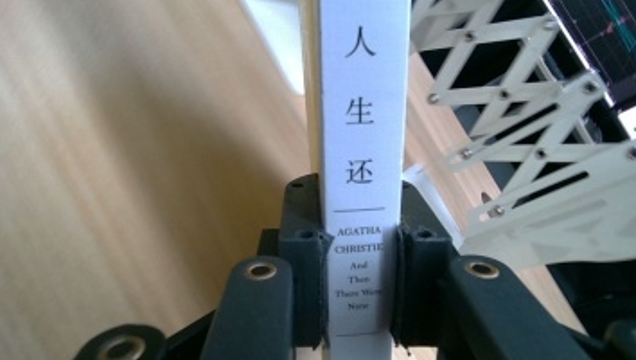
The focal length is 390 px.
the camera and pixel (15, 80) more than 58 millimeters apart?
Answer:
yes
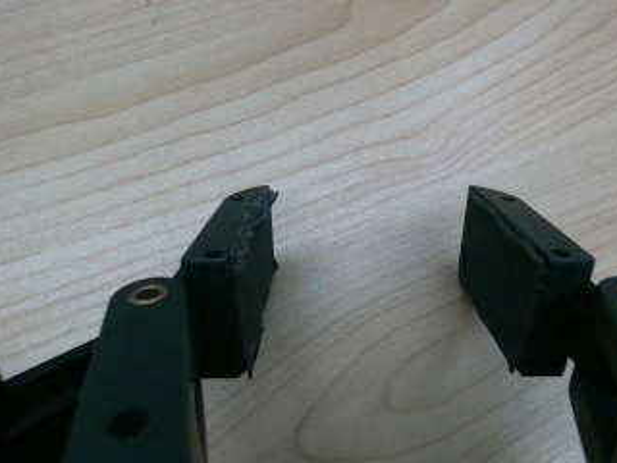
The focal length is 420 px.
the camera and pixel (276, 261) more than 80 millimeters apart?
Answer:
yes
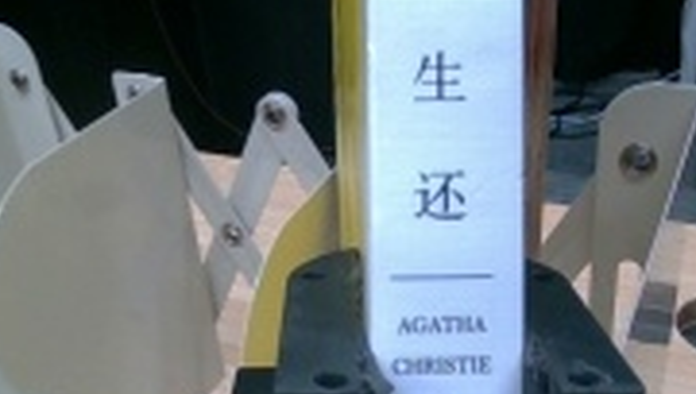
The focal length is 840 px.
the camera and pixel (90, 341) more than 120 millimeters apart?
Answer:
yes
